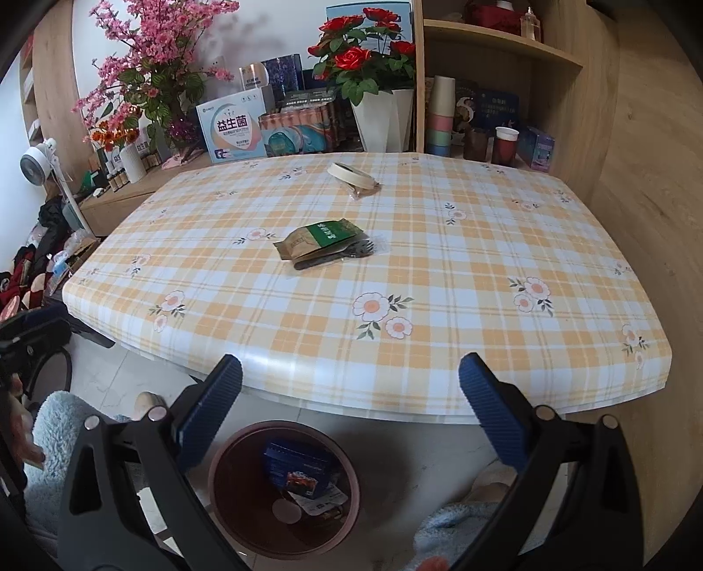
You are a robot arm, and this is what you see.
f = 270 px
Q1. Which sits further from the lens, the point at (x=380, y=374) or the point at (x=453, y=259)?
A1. The point at (x=453, y=259)

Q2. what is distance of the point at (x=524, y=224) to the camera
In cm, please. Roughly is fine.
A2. 38 cm

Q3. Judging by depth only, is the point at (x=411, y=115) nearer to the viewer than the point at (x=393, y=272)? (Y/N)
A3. N

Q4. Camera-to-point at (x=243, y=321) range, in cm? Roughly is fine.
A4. 28 cm

